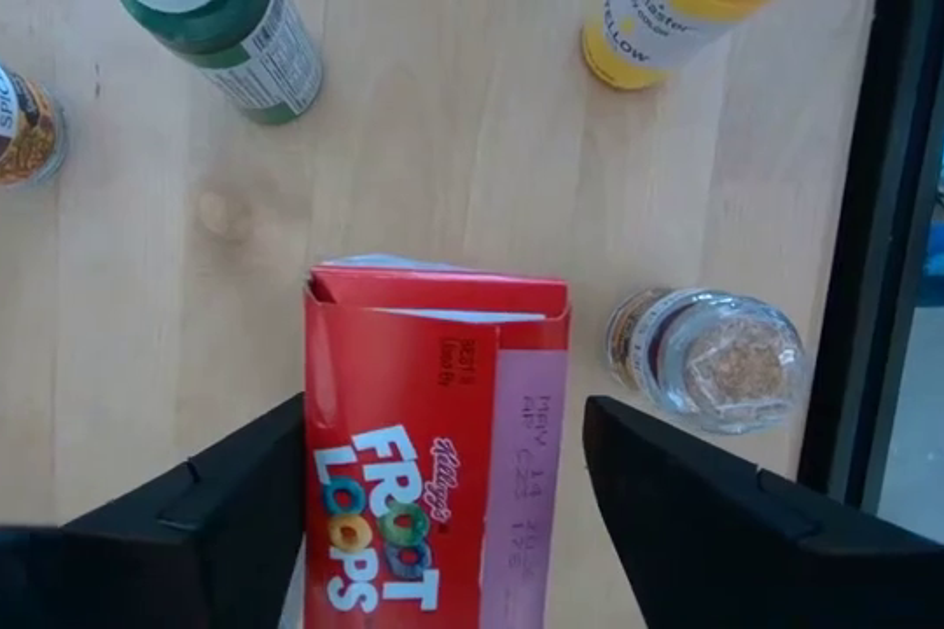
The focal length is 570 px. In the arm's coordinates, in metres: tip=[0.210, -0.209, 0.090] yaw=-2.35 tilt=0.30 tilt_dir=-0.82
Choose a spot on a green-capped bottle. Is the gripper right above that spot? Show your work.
Green-capped bottle: at (226, 53)
Going straight down, the gripper lands at: (450, 418)
Gap right in the picture: about -0.051 m
Gap up in the picture: about 0.082 m
Picture right, in the arm's axes = (cos(yaw), sin(yaw)) = (cos(-2.35), sin(-2.35)) = (-0.703, -0.711)
Picture up, in the arm's axes = (-sin(yaw), cos(yaw)) = (0.711, -0.703)
Move = gap right * picture right + gap up * picture up = -0.051 * (-0.703, -0.711) + 0.082 * (0.711, -0.703) = (0.094, -0.021) m
Goal = tip + move = (0.210, -0.209) + (0.094, -0.021) = (0.304, -0.230) m
Length of the move = sqrt(0.094^2 + (-0.021)^2) = 0.096 m
Lined up (within 0.02 m)? 0.096 >= 0.02, so no
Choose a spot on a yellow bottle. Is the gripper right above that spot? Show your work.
Yellow bottle: at (647, 34)
Going straight down, the gripper lands at: (450, 418)
Gap right in the picture: about 0.060 m
Gap up in the picture: about 0.096 m
Picture right, in the arm's axes = (cos(yaw), sin(yaw)) = (cos(-2.35), sin(-2.35)) = (-0.703, -0.711)
Picture up, in the arm's axes = (-sin(yaw), cos(yaw)) = (0.711, -0.703)
Move = gap right * picture right + gap up * picture up = 0.060 * (-0.703, -0.711) + 0.096 * (0.711, -0.703) = (0.026, -0.110) m
Goal = tip + move = (0.210, -0.209) + (0.026, -0.110) = (0.236, -0.319) m
Length of the move = sqrt(0.026^2 + (-0.110)^2) = 0.113 m
Lined up (within 0.02 m)? 0.113 >= 0.02, so no
